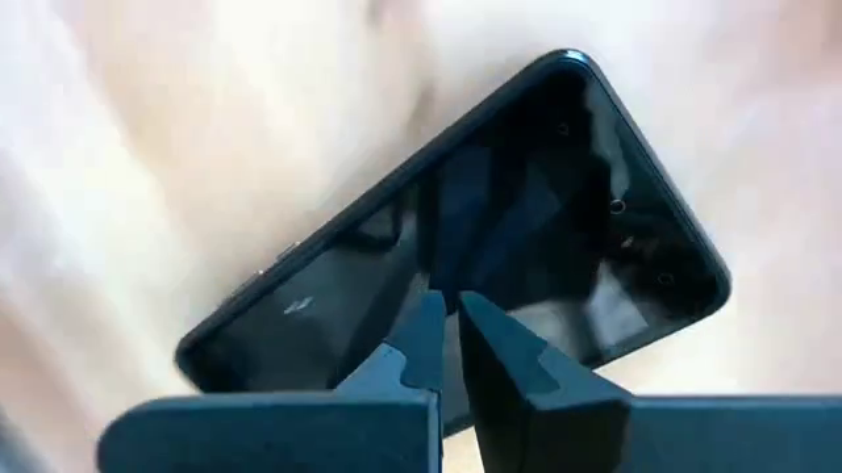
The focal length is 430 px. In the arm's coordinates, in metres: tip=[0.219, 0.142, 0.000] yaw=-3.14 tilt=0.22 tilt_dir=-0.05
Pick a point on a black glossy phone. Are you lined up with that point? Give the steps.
Black glossy phone: pixel (459, 237)
Spot straight below the gripper: (471, 287)
Gap right in the picture ~ -0.003 m
Gap up in the picture ~ 0.019 m
Picture right, in the arm's axes = (cos(yaw), sin(yaw)) = (cos(-3.14), sin(-3.14)) = (-1.000, -0.002)
Picture up, in the arm's axes = (-sin(yaw), cos(yaw)) = (0.002, -1.000)
Move = gap right * picture right + gap up * picture up = -0.003 * (-1.000, -0.002) + 0.019 * (0.002, -1.000) = (0.003, -0.019) m
New position = tip + move = (0.219, 0.142) + (0.003, -0.019) = (0.222, 0.123) m
Distance to move = sqrt(0.003**2 + (-0.019)**2) = 0.019 m
Lined up (within 0.02 m)? 0.019 < 0.02, so yes
